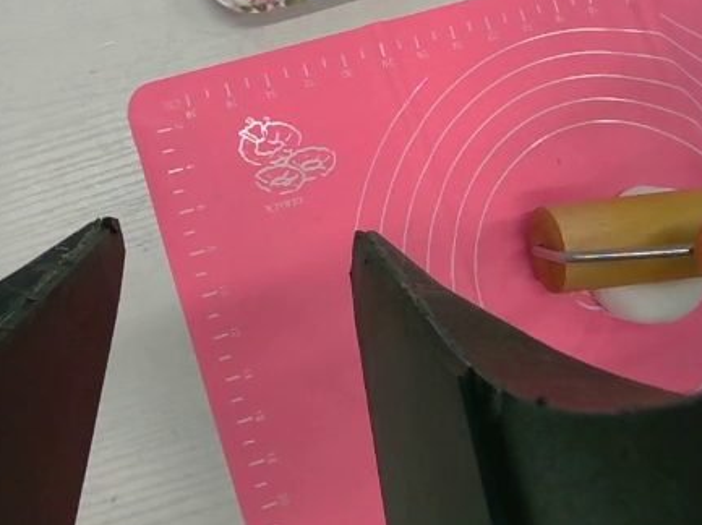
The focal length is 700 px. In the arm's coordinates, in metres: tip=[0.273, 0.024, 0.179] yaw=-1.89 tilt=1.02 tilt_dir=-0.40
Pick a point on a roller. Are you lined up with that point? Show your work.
Roller: pixel (654, 237)
Where the gripper would land if lowered vertically: (197, 247)
Gap right in the image ≈ 0.196 m
Gap up in the image ≈ 0.007 m
Image right, in the arm's axes = (cos(yaw), sin(yaw)) = (cos(-1.89), sin(-1.89)) = (-0.314, -0.949)
Image up, in the arm's axes = (-sin(yaw), cos(yaw)) = (0.949, -0.314)
Move = gap right × image right + gap up × image up = 0.196 × (-0.314, -0.949) + 0.007 × (0.949, -0.314) = (-0.055, -0.188) m
New position = tip + move = (0.273, 0.024) + (-0.055, -0.188) = (0.218, -0.164) m
Length of the move = √((-0.055)² + (-0.188)²) = 0.196 m
Lined up (within 0.02 m)? 0.196 ≥ 0.02, so no
